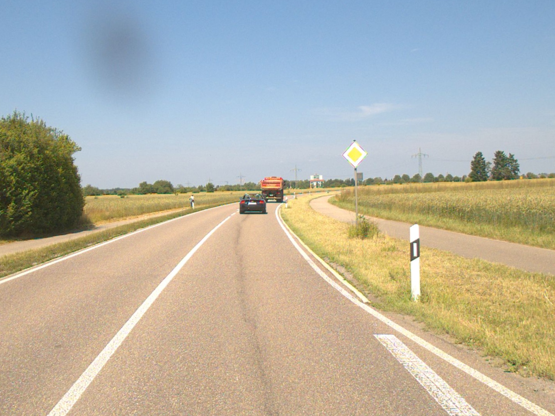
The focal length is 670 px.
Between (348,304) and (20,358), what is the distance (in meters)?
4.78

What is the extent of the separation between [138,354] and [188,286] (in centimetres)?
451

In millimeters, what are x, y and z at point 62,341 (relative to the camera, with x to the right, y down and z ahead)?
(-2190, 1302, 6771)

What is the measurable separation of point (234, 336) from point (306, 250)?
10.9m

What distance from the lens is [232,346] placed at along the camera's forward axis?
674cm

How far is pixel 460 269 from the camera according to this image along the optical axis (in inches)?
520

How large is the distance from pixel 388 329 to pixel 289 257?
8.17 meters

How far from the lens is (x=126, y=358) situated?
248 inches

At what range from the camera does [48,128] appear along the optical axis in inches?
1359

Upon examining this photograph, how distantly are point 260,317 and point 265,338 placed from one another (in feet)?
4.10

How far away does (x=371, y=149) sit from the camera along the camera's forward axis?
70.8 ft

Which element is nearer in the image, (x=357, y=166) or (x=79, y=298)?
(x=79, y=298)

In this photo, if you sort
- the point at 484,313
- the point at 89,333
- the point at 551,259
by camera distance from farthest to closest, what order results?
the point at 551,259
the point at 484,313
the point at 89,333

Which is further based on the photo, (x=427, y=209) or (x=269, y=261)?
(x=427, y=209)

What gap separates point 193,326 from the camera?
7674 millimetres

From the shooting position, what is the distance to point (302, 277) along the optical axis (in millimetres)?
12309

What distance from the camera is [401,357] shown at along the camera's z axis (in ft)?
21.6

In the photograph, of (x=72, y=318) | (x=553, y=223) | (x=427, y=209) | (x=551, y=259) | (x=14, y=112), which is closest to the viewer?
(x=72, y=318)

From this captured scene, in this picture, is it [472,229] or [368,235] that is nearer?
[368,235]

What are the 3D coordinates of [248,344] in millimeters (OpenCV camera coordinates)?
(-295, 1318, 6824)

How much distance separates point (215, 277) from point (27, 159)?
22481mm

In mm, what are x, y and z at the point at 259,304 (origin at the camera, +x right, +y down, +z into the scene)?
(-252, 1266, 9294)

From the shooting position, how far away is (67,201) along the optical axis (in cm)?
3605
